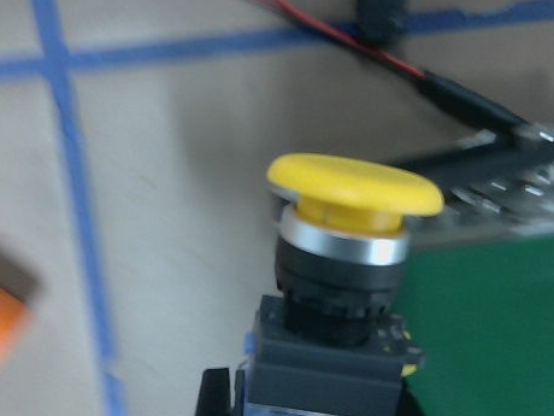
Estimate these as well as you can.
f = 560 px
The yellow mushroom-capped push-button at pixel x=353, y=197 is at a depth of 12.4 cm.
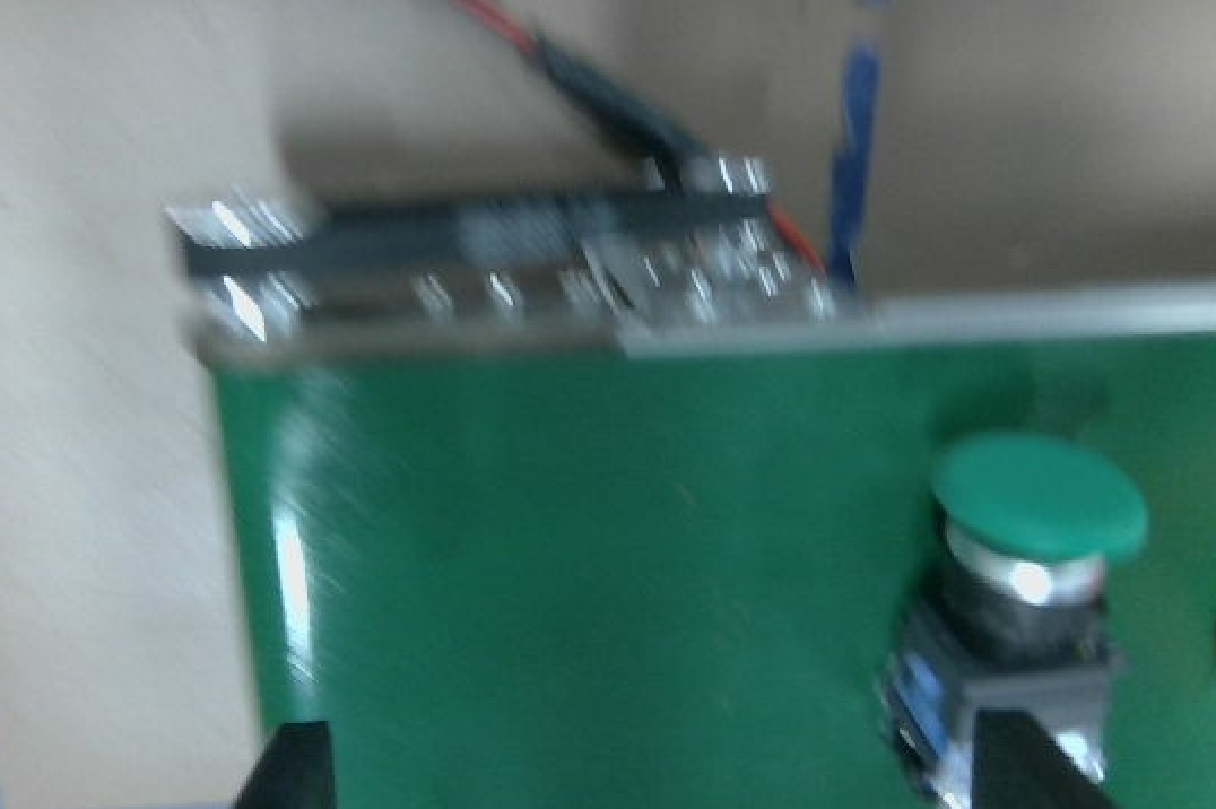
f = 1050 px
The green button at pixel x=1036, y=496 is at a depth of 21.2 cm.
